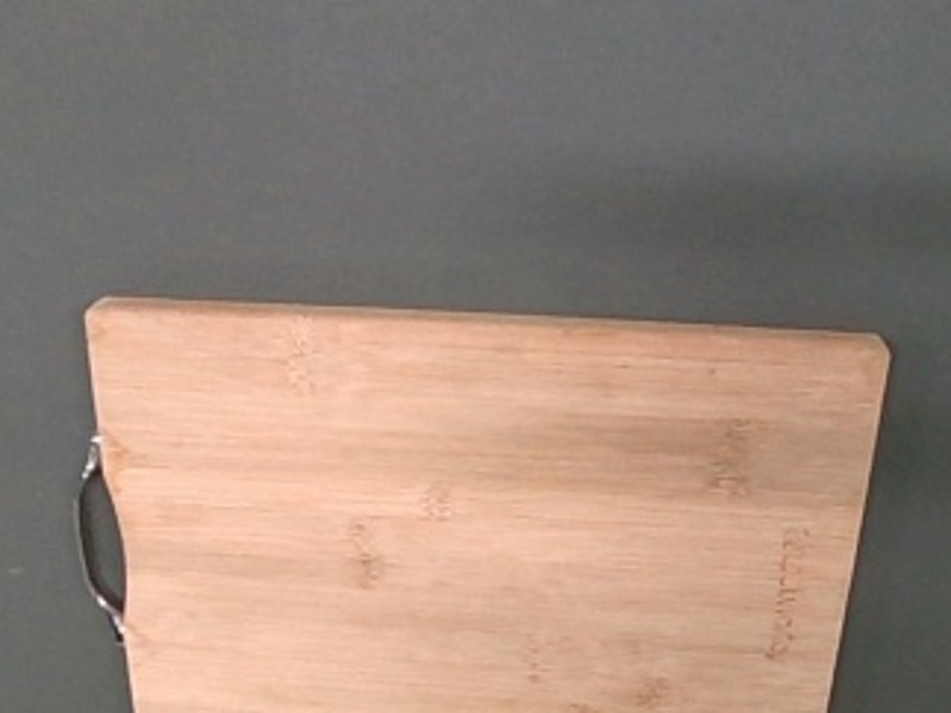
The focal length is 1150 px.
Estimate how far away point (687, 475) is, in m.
0.479
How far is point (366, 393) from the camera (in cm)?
47.8
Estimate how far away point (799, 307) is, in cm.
46.0
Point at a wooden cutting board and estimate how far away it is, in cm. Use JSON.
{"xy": [440, 546], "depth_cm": 50.3}
